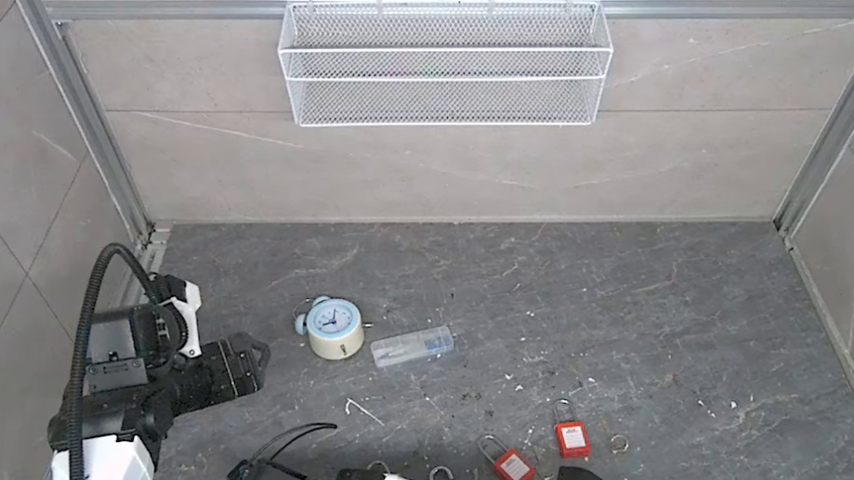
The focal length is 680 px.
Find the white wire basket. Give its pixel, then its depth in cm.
(330, 80), 101.2 cm
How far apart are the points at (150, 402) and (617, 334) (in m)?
0.74
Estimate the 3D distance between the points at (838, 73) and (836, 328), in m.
0.42
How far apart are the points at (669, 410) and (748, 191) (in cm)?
48.2
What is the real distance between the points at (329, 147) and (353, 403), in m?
0.44
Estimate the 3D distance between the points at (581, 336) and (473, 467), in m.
0.28
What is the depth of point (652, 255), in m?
1.20
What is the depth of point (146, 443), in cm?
55.1
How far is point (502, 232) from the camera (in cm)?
122.6
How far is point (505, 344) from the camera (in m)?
1.07
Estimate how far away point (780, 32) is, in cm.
99.4
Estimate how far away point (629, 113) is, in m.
1.08
